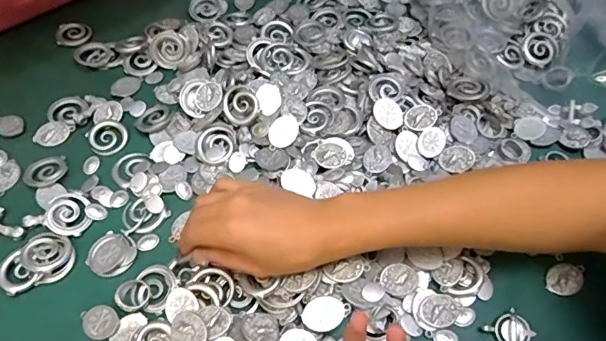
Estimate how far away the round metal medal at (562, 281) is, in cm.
39.3
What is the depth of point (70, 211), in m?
0.422
